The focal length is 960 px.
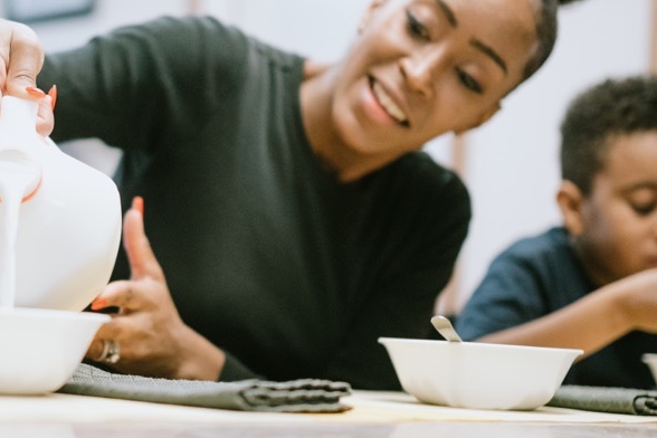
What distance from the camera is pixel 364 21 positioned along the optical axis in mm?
1310

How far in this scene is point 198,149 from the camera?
115cm

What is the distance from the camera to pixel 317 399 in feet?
1.90

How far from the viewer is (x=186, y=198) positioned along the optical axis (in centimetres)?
114

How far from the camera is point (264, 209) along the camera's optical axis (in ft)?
3.81

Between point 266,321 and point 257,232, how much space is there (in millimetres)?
106

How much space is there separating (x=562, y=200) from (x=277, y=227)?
74cm

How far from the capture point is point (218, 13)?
3.25 m

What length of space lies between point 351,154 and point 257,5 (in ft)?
6.98

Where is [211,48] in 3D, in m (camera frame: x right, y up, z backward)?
(-0.14, 0.20, -1.14)

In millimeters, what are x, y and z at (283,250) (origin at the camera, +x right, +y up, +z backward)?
(-56, -39, -1174)

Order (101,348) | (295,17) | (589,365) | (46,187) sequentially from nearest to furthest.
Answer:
1. (46,187)
2. (101,348)
3. (589,365)
4. (295,17)

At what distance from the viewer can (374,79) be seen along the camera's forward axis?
1.22m

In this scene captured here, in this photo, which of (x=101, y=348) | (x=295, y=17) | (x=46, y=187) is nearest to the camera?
(x=46, y=187)

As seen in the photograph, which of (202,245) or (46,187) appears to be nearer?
(46,187)

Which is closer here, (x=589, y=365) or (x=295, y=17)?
(x=589, y=365)

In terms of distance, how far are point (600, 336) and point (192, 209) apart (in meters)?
0.54

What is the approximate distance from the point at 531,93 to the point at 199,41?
1.69m

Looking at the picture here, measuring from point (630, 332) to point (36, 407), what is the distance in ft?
4.31

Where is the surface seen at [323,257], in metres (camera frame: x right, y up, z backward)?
(-0.01, -0.05, -1.24)

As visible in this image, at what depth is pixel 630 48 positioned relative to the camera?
260 centimetres

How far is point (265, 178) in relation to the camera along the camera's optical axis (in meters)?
1.17

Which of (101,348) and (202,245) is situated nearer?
(101,348)
